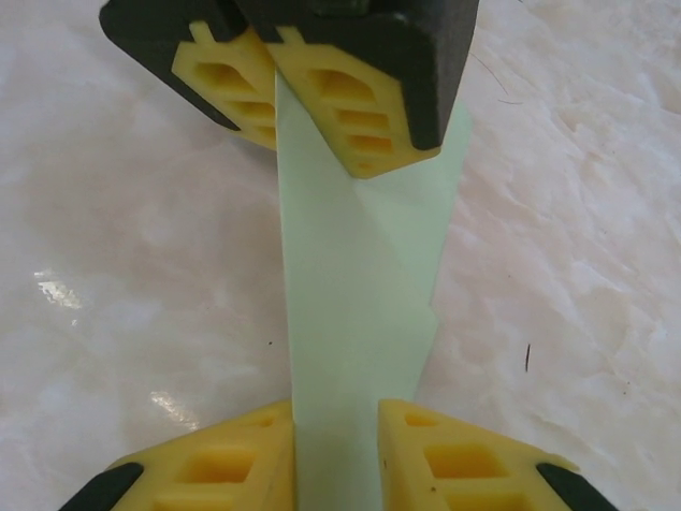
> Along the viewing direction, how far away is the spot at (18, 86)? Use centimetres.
12.9 cm
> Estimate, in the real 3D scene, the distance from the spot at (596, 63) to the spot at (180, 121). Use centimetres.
22.6 cm
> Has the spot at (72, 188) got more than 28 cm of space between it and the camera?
No
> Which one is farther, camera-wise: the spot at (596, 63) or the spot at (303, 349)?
The spot at (596, 63)
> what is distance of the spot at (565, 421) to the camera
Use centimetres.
13.5 cm
